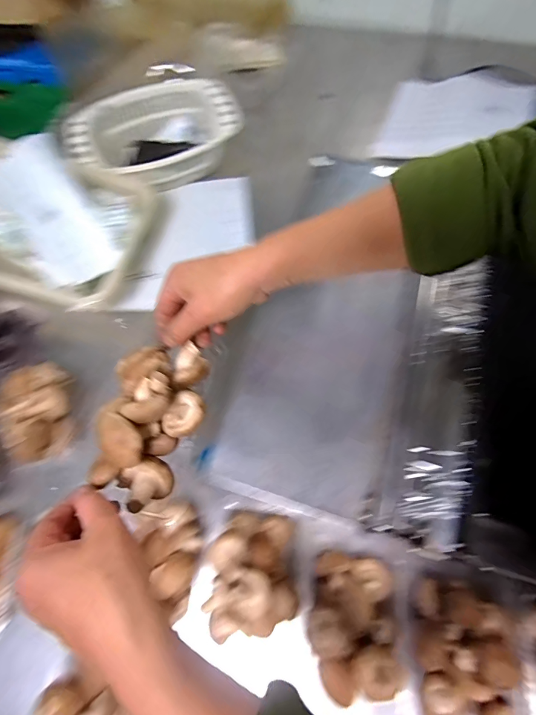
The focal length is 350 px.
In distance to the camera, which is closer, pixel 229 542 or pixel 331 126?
pixel 229 542

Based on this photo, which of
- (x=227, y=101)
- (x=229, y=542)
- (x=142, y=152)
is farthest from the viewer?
(x=142, y=152)

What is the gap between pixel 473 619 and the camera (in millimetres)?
425

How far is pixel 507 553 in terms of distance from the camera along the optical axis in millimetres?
384

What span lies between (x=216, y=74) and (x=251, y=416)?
0.839 meters

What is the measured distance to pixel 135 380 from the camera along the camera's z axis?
12.09 inches

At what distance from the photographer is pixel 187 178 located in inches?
27.99

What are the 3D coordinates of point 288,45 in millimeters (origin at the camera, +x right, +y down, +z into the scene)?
(48, -746, 848)

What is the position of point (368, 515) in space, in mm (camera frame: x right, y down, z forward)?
(100, 156, 351)

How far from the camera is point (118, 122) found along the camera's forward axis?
0.728m

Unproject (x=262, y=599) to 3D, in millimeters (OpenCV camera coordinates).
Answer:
(-6, 290, 425)

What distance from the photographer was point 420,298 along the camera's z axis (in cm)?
44.2

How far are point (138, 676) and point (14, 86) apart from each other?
1241 mm

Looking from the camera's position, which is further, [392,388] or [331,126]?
[331,126]

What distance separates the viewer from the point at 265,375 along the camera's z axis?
15.97 inches

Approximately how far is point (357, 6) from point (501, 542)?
4.514ft

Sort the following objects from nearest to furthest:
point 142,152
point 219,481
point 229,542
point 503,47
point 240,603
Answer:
point 219,481
point 240,603
point 229,542
point 142,152
point 503,47

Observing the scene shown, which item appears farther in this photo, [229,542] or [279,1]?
[279,1]

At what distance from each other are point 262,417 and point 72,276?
437mm

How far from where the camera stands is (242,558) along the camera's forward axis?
0.451 m

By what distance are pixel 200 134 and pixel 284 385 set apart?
2.189ft

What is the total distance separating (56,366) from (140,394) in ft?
1.139

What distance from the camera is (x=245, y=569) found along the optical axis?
435 millimetres
